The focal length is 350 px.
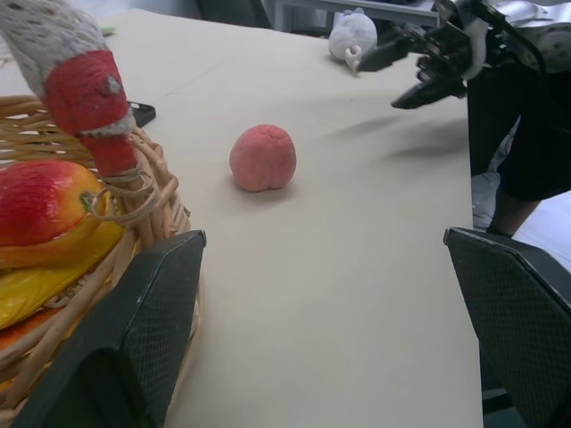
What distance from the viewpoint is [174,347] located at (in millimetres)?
75

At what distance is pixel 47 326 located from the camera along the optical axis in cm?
9.9

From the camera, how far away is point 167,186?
5.44 inches

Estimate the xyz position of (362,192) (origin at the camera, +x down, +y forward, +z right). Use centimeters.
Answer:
(-2.2, 32.8, 7.2)

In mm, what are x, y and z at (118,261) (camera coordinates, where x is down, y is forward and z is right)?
(15, 114, -54)

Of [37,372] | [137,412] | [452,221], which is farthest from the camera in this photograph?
[452,221]

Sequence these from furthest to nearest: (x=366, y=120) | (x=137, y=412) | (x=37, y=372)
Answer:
(x=366, y=120), (x=37, y=372), (x=137, y=412)

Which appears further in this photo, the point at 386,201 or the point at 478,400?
the point at 386,201

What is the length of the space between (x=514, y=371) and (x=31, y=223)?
0.578 ft

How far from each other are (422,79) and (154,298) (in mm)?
372

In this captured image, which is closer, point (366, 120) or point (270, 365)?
point (270, 365)

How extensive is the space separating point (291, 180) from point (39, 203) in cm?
21.6

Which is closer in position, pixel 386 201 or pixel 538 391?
pixel 538 391

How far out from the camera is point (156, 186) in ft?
0.395

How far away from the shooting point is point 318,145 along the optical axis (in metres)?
0.380

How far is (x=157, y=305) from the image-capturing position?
0.222 ft

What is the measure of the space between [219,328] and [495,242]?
0.175 metres

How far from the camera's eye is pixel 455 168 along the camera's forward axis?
370 mm

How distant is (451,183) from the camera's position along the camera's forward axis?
13.79 inches

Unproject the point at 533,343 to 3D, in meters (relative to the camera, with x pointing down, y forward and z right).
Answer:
(0.024, 0.066, 0.047)

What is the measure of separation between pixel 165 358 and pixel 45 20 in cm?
8.4

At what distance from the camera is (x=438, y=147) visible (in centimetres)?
40.0
